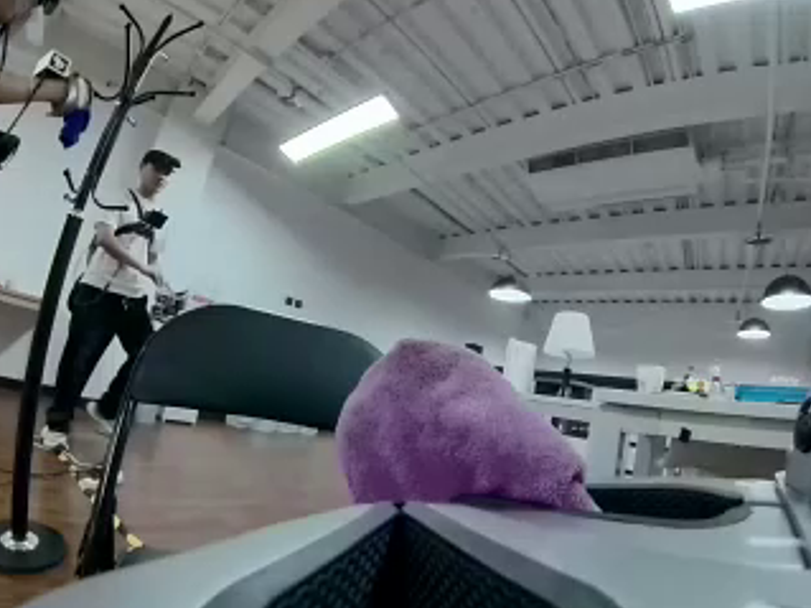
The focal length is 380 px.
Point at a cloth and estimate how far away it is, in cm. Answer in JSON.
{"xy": [453, 438], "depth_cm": 12.4}
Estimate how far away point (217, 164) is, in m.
3.236
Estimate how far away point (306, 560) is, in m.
0.074
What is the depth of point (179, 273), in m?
3.010
